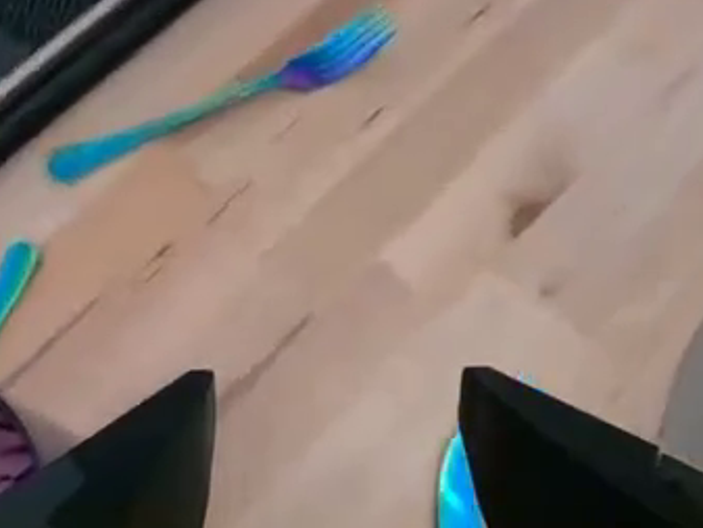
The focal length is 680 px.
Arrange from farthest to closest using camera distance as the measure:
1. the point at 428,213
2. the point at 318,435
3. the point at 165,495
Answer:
the point at 428,213 > the point at 318,435 > the point at 165,495

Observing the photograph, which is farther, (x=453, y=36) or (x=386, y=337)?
(x=453, y=36)

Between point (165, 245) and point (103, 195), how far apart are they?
0.153 ft

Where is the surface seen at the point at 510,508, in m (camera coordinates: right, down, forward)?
(0.021, 0.032, 0.090)

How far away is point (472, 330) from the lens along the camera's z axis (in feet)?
1.131

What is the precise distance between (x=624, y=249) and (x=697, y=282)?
0.038 m

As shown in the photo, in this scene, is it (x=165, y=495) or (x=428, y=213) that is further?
(x=428, y=213)

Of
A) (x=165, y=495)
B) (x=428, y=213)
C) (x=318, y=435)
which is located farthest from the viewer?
(x=428, y=213)

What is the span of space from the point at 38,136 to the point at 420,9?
231 millimetres

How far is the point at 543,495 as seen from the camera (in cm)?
8.2

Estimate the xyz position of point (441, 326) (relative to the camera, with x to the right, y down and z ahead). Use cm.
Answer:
(4.4, 3.2, 34.5)

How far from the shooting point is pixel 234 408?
12.87 inches

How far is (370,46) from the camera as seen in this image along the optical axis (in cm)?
39.2

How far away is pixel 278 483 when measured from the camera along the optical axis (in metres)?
0.317

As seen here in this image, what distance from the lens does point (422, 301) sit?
1.142 feet

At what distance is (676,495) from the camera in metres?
0.067

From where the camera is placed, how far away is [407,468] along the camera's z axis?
0.323 metres

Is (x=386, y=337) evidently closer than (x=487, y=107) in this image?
Yes

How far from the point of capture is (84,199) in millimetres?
357

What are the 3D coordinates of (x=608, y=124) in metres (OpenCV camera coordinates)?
(0.138, -0.076, 0.385)

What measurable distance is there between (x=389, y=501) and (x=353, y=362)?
0.223 feet

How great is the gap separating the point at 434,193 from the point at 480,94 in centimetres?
6.5

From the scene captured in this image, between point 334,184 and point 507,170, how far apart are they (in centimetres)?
9.3
